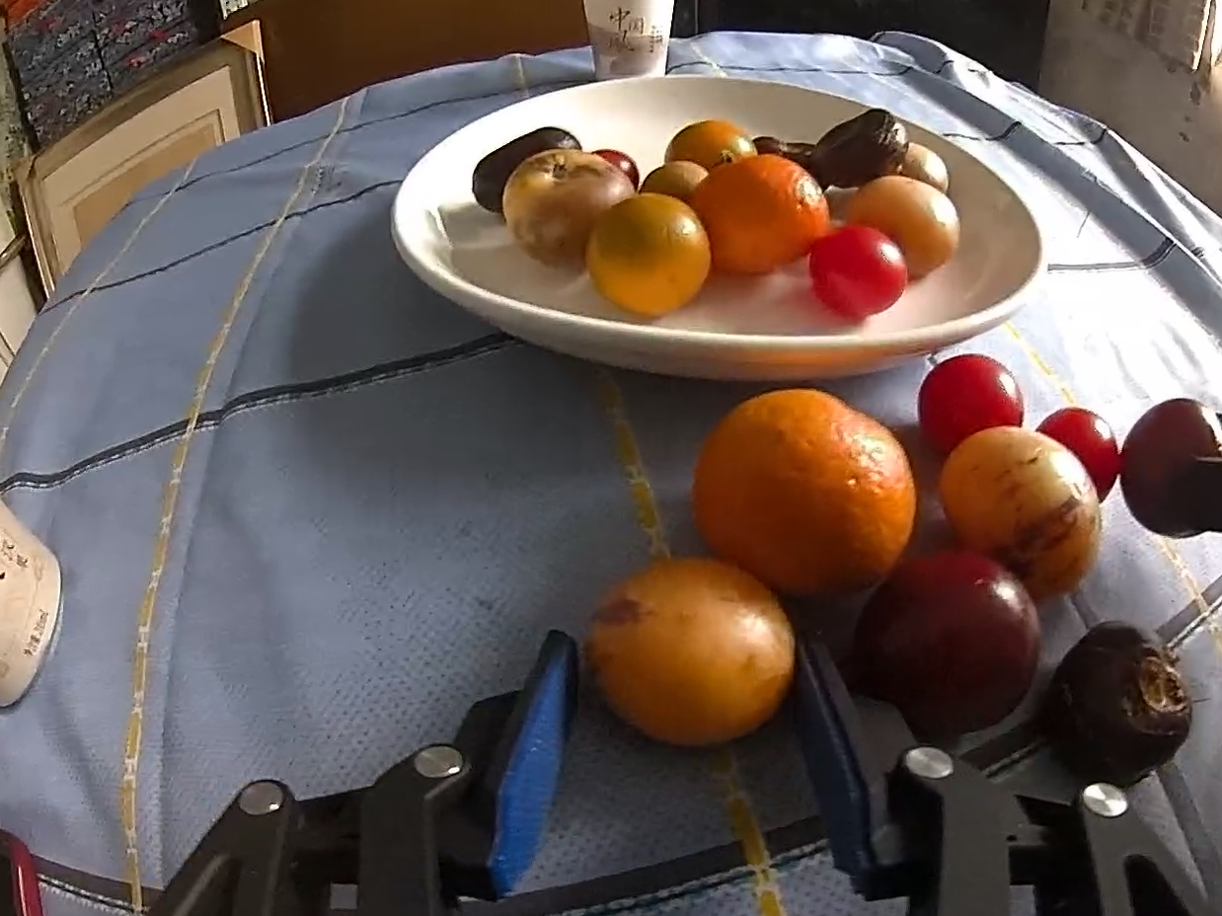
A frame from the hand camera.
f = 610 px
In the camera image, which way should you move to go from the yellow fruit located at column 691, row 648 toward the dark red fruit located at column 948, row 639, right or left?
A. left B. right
B.
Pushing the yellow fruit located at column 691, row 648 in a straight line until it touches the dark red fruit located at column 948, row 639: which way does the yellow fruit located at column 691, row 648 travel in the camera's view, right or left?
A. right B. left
A.
